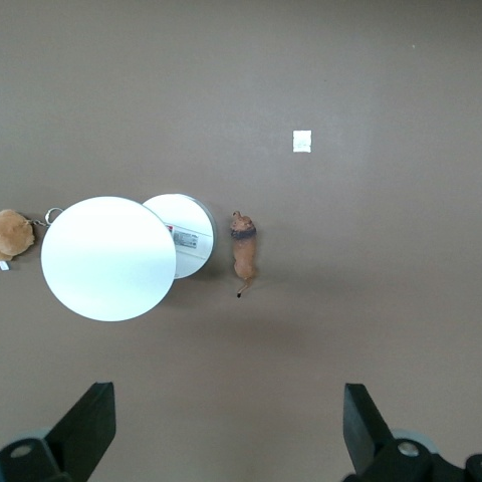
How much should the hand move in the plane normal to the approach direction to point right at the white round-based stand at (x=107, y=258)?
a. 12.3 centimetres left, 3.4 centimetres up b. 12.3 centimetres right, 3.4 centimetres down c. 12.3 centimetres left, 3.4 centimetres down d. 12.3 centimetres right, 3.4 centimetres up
a

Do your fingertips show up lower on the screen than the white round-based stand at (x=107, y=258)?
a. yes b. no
a

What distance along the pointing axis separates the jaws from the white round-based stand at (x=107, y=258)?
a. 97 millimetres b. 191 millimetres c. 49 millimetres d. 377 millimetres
b

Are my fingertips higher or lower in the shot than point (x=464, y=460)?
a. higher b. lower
a

